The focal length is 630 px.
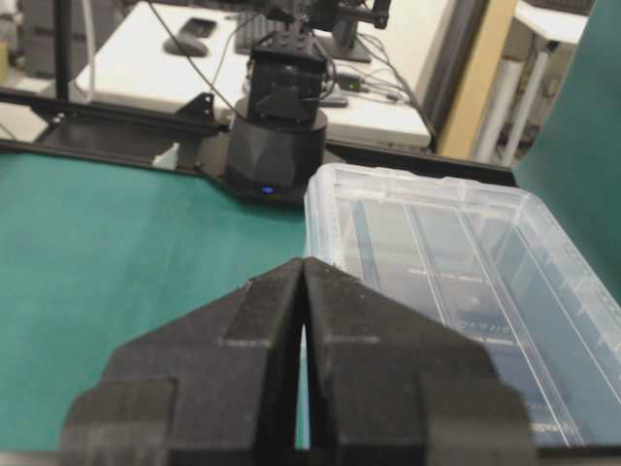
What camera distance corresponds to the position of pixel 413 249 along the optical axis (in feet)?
1.718

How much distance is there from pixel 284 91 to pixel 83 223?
261mm

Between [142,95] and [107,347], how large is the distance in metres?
0.589

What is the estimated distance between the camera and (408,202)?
51.1cm

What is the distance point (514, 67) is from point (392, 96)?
4.403 feet

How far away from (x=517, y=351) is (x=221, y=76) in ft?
2.843

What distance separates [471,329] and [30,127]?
66.1 centimetres

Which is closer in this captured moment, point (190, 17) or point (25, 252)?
point (25, 252)

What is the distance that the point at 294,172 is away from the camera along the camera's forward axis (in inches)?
30.35

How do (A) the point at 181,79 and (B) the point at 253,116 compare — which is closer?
(B) the point at 253,116

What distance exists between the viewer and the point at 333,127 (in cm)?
106.5

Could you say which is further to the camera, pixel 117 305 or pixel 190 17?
pixel 190 17

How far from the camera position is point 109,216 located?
690 mm

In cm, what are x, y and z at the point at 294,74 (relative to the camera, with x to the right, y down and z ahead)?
(-1.4, -18.3, 69.3)

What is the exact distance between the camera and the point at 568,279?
16.49 inches

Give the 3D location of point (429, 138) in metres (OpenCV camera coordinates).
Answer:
(0.213, -0.179, 1.096)

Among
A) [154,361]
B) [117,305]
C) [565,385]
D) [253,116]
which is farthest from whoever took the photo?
[253,116]

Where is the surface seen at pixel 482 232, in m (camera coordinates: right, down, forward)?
(0.146, -0.007, 0.524)

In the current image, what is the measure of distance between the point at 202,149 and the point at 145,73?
332 millimetres

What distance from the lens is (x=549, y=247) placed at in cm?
45.1

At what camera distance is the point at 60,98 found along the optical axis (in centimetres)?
92.5

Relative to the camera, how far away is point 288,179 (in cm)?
77.5

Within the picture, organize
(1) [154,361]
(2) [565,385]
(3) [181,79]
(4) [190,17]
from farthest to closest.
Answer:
(4) [190,17] > (3) [181,79] > (2) [565,385] > (1) [154,361]
